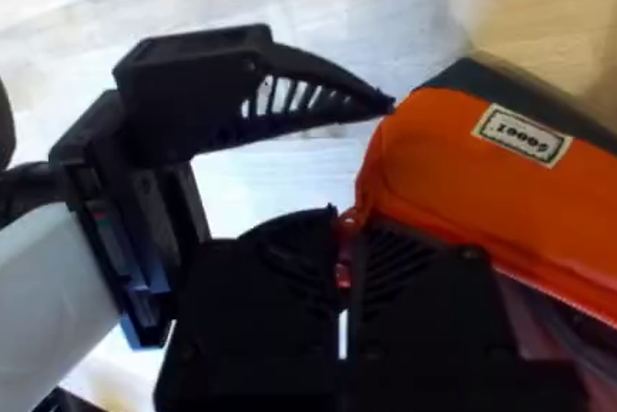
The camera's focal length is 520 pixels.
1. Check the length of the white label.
About 3.8 centimetres.
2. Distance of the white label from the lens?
Maybe 22.7 centimetres.
